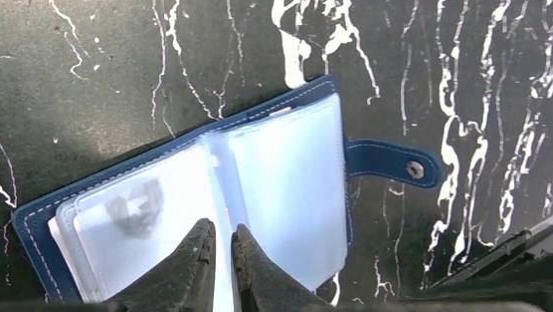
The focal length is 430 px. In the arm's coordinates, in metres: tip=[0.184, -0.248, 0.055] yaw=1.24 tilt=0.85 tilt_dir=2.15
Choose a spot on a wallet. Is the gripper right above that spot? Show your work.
Wallet: at (258, 170)
Spot straight below the gripper: (179, 210)
Error right in the picture ≈ 0.035 m
Error up in the picture ≈ 0.012 m
Picture right, in the arm's axes = (cos(yaw), sin(yaw)) = (cos(1.24), sin(1.24)) = (0.325, 0.946)
Picture up, in the arm's axes = (-sin(yaw), cos(yaw)) = (-0.946, 0.325)
Move = error right · picture right + error up · picture up = 0.035 · (0.325, 0.946) + 0.012 · (-0.946, 0.325) = (0.000, 0.037) m
New position = tip + move = (0.184, -0.248) + (0.000, 0.037) = (0.184, -0.211) m
Length of the move = √(0.000² + 0.037²) = 0.037 m
Lined up (within 0.02 m)? 0.037 ≥ 0.02, so no
